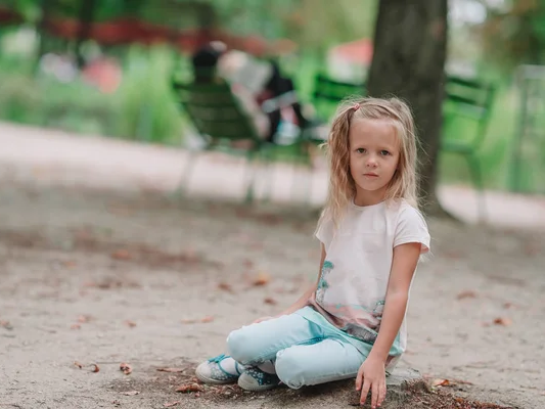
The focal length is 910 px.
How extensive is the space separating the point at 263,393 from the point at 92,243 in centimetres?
320

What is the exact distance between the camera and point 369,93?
742cm

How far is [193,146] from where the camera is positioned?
12.7 meters

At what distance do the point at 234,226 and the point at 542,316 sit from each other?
3165 mm

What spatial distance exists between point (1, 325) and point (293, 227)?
4.03 metres

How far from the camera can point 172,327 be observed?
3.81 m

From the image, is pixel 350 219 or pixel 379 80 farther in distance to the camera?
pixel 379 80

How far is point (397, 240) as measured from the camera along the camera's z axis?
276 centimetres

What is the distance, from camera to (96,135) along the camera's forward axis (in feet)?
61.9

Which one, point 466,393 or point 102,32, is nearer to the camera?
point 466,393

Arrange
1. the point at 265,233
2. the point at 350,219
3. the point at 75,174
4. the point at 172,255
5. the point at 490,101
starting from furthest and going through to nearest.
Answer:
the point at 75,174 > the point at 490,101 > the point at 265,233 > the point at 172,255 > the point at 350,219

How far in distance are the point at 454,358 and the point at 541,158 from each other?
1122 centimetres

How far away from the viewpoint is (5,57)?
77.6 feet

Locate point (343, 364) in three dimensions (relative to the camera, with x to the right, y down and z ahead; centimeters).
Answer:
(21, 48, 272)

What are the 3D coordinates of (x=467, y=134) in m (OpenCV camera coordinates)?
(3.37, -1.21, 15.77)

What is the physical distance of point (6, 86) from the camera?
19.8m

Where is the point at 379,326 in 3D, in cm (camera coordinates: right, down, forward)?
(32, 37, 276)

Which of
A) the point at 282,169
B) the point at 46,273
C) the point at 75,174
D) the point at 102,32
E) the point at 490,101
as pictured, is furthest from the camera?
the point at 102,32

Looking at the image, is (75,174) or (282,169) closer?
(75,174)

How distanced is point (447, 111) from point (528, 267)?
31.0 feet

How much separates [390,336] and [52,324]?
1.61 meters

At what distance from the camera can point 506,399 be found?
2930mm

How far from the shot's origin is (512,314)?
4.52 m
